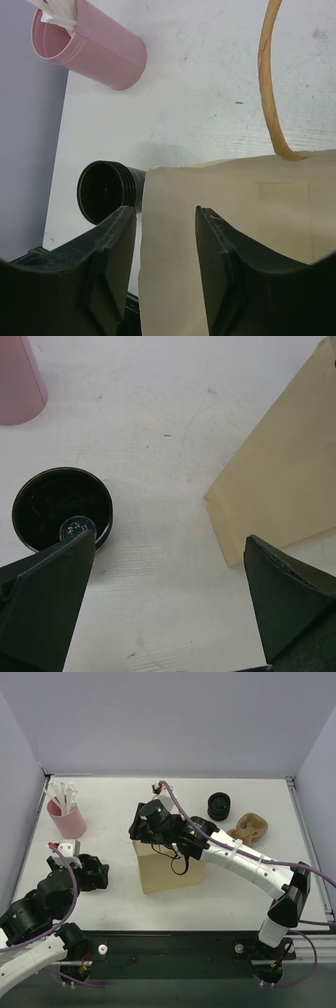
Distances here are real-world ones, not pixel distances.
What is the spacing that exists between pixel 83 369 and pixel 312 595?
492mm

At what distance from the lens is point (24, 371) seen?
35.2cm

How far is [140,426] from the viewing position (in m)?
0.441

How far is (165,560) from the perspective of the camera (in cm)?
37.6

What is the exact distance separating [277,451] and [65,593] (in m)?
0.199

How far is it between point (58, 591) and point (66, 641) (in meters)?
0.026

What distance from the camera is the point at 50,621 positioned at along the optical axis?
0.101m

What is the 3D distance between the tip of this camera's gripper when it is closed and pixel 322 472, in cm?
12.6

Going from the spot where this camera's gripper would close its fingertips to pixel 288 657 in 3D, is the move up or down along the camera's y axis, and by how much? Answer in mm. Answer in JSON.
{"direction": "down", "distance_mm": 31}

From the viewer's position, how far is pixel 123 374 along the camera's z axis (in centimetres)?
46.8

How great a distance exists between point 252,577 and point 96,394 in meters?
0.411

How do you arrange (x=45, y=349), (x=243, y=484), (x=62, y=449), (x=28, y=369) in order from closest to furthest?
(x=243, y=484) < (x=28, y=369) < (x=62, y=449) < (x=45, y=349)

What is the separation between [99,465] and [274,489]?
25.8cm

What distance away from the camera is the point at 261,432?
25.0cm

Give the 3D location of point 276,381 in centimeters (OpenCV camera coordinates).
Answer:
(21.1, -23.7, 52.5)

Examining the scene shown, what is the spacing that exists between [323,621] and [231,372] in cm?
53.1

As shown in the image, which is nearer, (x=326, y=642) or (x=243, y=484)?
(x=326, y=642)

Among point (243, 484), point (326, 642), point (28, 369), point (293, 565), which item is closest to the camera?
point (326, 642)

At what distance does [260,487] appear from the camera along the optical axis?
26.7 cm

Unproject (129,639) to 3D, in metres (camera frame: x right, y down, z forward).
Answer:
(-0.048, 0.166, 0.336)

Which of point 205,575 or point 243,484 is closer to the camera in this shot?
point 243,484

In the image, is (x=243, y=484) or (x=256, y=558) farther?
(x=243, y=484)

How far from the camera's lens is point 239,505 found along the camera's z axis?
0.316 meters

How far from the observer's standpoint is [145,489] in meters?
0.407

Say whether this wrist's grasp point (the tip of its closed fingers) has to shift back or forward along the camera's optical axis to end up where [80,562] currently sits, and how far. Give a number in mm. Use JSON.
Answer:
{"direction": "back", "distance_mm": 19}

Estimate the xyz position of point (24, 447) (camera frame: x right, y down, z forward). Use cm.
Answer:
(-20.5, -8.0, 39.8)

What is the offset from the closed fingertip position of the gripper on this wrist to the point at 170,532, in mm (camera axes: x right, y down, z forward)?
(3, 21, 241)
